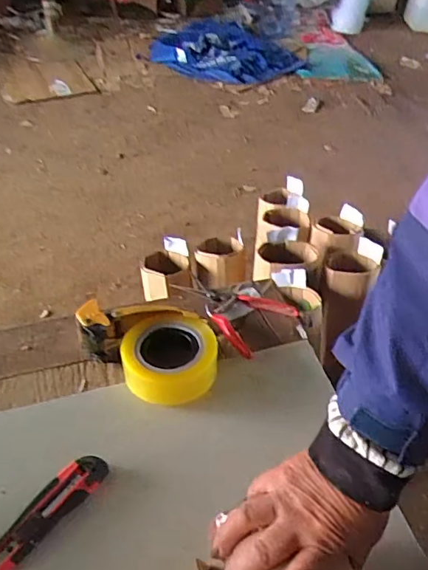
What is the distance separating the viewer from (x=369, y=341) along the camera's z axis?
380 millimetres

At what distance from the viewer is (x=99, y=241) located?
1951mm

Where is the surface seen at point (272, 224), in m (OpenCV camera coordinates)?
(0.152, -0.158, 1.296)

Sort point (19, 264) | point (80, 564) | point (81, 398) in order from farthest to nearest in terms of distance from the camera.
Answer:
point (19, 264) > point (81, 398) > point (80, 564)

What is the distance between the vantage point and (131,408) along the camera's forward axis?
60.7cm

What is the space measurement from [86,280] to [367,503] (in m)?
1.577

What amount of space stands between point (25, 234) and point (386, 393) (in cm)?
184.7

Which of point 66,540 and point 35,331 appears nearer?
point 66,540

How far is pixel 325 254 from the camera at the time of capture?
3.938ft

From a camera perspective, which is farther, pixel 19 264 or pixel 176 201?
pixel 176 201

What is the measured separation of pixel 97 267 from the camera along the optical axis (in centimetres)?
188.2

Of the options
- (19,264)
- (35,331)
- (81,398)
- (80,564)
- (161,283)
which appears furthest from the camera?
(19,264)

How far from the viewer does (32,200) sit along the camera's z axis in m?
2.127

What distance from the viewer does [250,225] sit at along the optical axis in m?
2.276

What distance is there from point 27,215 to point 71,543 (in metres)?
1.742

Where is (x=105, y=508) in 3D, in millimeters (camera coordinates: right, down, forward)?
(-114, 235, 525)

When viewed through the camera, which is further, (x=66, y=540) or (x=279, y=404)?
(x=279, y=404)

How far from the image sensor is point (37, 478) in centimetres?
54.3

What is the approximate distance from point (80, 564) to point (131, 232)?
1605 mm

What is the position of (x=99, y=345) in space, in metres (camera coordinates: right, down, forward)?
(-0.148, 0.078, 0.647)

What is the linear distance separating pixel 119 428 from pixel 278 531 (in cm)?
25.6

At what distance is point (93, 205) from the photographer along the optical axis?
7.009 feet

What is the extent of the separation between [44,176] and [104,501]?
6.802 ft
